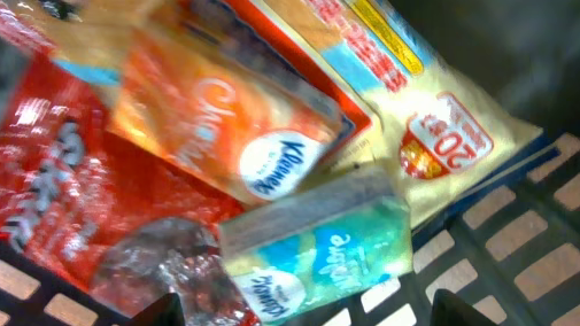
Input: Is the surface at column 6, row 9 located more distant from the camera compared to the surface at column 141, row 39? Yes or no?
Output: yes
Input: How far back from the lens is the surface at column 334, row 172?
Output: approximately 15.0 cm
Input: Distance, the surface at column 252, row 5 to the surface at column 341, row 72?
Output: approximately 3.9 cm
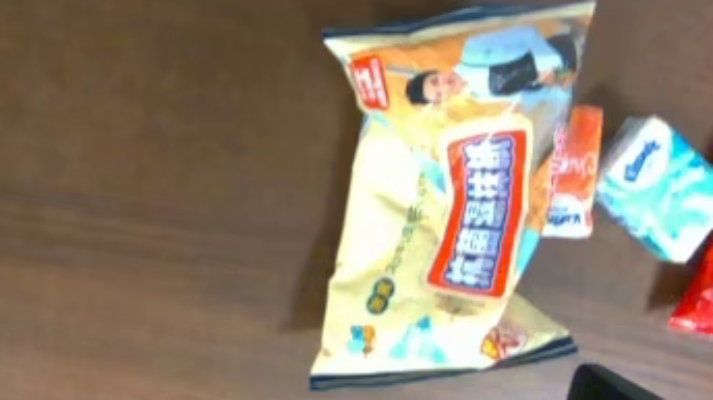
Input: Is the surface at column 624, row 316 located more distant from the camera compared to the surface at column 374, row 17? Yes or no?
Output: yes
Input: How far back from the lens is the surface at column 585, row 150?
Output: approximately 40.1 cm
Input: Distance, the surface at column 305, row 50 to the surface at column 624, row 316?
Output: approximately 25.7 cm
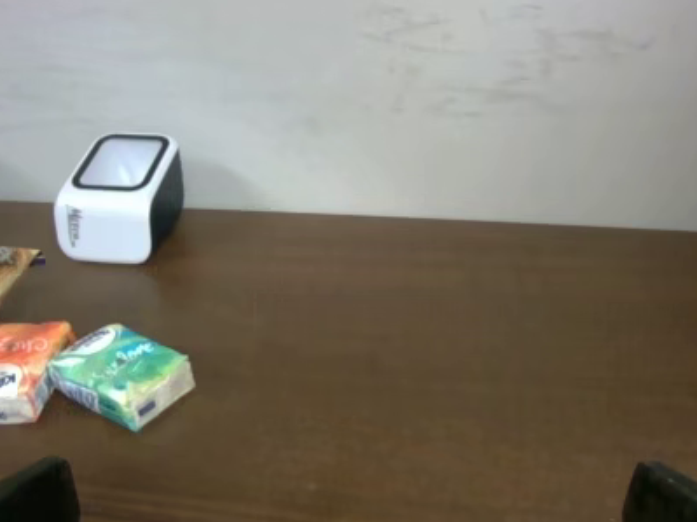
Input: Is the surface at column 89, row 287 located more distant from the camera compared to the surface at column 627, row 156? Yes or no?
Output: no
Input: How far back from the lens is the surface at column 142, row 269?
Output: approximately 51.8 cm
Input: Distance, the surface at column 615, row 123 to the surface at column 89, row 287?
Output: approximately 53.0 cm
